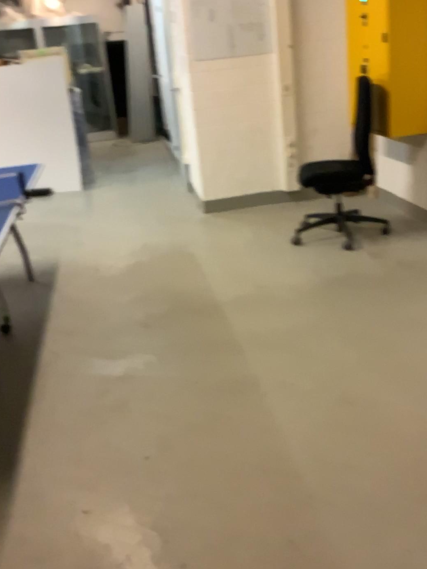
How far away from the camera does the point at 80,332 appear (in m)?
3.58

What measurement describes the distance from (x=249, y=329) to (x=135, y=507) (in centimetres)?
139

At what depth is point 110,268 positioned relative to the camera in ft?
14.9

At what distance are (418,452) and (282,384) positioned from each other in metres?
0.70

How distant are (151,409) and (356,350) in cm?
100

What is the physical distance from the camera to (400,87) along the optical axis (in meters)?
4.34

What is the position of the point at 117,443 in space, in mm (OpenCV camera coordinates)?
(-369, 610, 2574)

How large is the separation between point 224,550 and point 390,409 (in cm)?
95

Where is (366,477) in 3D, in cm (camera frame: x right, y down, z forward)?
(51, 65, 222)

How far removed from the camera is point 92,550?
2.04 meters

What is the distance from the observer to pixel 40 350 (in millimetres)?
3416

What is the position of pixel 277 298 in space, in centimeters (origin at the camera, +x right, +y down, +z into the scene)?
(36, 8, 377)

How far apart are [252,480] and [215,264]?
229 cm

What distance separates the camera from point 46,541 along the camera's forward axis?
83.0 inches

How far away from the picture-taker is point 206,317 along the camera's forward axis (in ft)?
11.9

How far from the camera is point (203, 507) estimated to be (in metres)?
2.17

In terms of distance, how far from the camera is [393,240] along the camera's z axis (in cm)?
448
